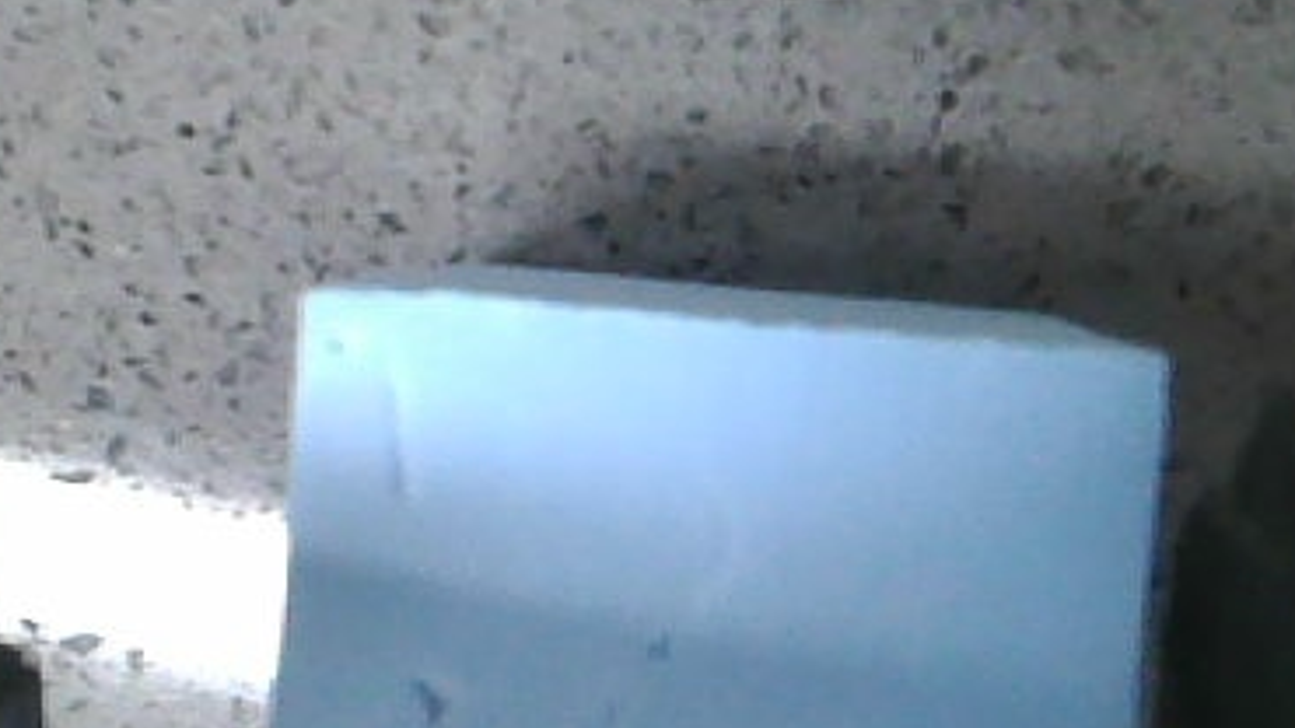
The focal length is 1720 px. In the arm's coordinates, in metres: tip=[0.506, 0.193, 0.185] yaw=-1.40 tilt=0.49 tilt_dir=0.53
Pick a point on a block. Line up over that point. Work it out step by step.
Block: pixel (708, 687)
Going straight down, the gripper lands at: (603, 656)
Gap right in the image ≈ 0.008 m
Gap up in the image ≈ -0.002 m
Image right, in the arm's axes = (cos(yaw), sin(yaw)) = (cos(-1.40), sin(-1.40)) = (0.170, -0.985)
Image up, in the arm's axes = (-sin(yaw), cos(yaw)) = (0.985, 0.170)
Move = gap right × image right + gap up × image up = 0.008 × (0.170, -0.985) + (-0.002) × (0.985, 0.170) = (-0.001, -0.008) m
Goal = tip + move = (0.506, 0.193) + (-0.001, -0.008) = (0.505, 0.185) m
Length of the move = √((-0.001)² + (-0.008)²) = 0.008 m
Lined up to begin with (within 0.02 m)? 0.008 < 0.02, so yes
